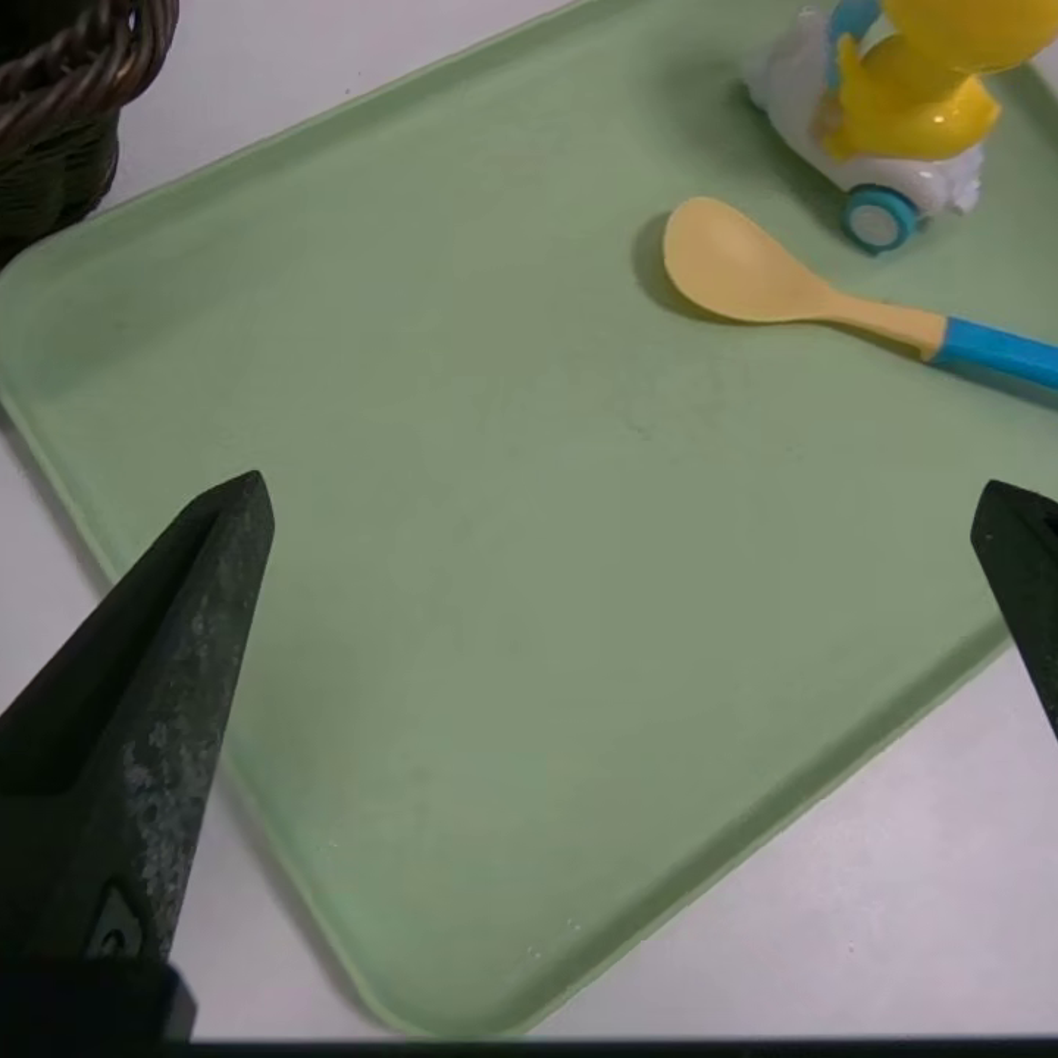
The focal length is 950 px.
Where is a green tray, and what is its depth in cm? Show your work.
Position in the image: (628, 600)
Edges: (435, 66), (862, 761)
Size in the image = sqrt((862 - 435)^2 + (761 - 66)^2) = 816 px
Physical size ≈ 27.2 cm
Depth = focal length * physical size / size in the image = 950 * 27.2 / 816 = 31.7 cm
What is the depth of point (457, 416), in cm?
30.4
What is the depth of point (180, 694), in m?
0.091
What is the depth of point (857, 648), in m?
0.305
